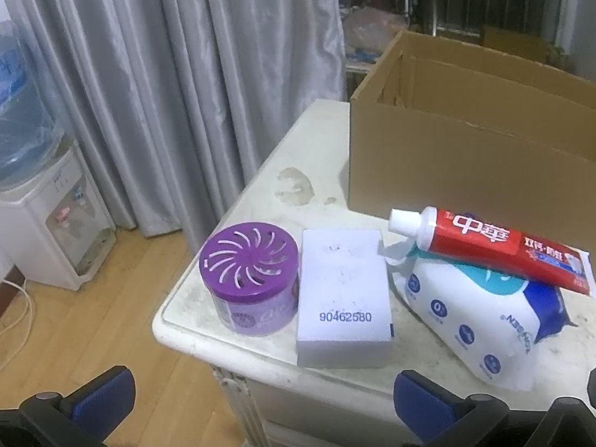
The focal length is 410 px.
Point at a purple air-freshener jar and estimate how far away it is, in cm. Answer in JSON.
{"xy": [248, 278], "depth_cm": 24.5}
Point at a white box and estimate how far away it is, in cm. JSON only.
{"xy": [343, 297], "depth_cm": 24.0}
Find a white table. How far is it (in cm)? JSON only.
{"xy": [290, 181], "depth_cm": 37.6}
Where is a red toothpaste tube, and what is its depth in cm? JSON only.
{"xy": [495, 249], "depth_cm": 20.3}
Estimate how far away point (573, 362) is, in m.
0.22
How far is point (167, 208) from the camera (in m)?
1.05
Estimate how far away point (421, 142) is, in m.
0.27
